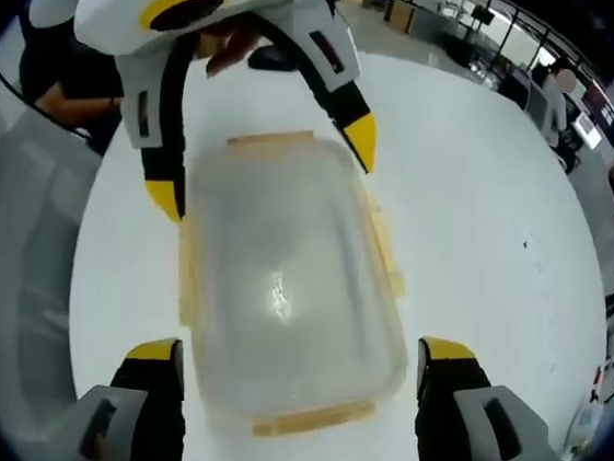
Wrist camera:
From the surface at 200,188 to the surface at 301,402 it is 8.5 inches.
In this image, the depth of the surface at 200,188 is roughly 8.5 inches.
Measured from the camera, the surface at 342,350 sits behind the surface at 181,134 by 1.9 inches.
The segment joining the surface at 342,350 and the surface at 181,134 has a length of 7.5 inches.
